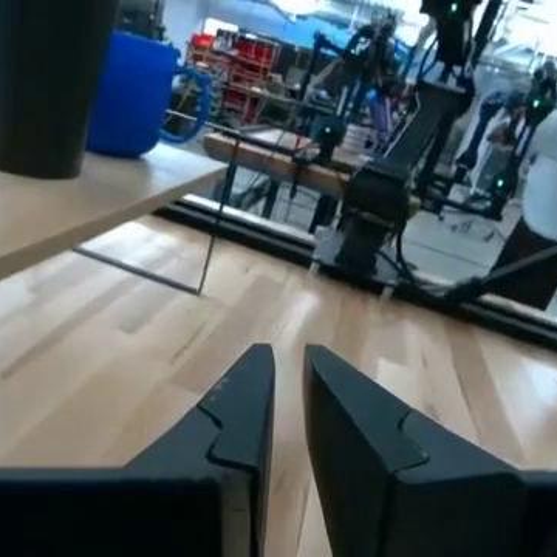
1. how do i move the hand so it points straight at the blue mug, left/right and up/down
Slide 92 mm to the left and 82 mm up.
2. Along the gripper's pointing direction, would the blue mug lie beyond a 160 mm advance?
Yes
